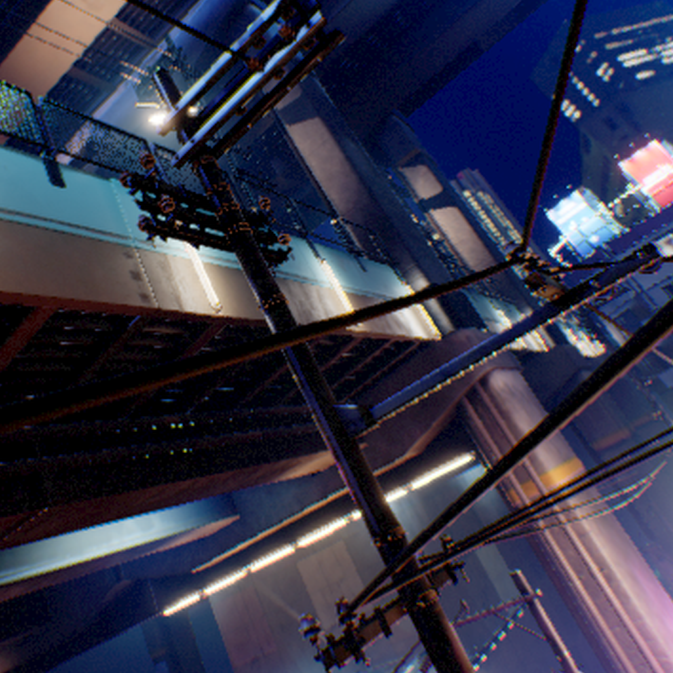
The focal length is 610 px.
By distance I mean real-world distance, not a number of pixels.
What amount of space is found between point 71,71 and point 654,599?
24.3m

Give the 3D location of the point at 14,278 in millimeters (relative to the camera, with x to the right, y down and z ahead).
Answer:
(-3797, -671, 6623)

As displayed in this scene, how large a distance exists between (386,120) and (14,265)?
3148 cm

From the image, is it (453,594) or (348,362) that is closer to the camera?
(348,362)

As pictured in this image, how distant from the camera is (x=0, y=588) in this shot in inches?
553

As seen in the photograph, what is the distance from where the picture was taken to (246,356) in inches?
52.6

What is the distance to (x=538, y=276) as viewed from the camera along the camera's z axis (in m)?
3.46

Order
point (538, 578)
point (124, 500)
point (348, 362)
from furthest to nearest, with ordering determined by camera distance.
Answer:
point (538, 578) → point (348, 362) → point (124, 500)

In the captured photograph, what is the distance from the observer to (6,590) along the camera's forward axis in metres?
14.6

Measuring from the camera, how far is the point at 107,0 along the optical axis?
17740mm

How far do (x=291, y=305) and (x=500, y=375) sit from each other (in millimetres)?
8628

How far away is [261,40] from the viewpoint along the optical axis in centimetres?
523

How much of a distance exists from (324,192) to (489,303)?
9.71m

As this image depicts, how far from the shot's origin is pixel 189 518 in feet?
63.8

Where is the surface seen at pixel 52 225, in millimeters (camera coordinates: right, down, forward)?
(-3851, -1498, 7605)

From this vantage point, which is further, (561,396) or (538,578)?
(538,578)

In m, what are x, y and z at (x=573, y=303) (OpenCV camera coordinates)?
(1.34, -0.23, 3.85)

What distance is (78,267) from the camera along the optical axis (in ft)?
25.1

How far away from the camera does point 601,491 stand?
2841 inches

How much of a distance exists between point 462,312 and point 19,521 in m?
13.9

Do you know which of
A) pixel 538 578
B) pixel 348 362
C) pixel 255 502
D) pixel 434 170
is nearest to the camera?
pixel 348 362

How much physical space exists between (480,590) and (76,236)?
29781 mm

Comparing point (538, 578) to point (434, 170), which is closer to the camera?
point (434, 170)
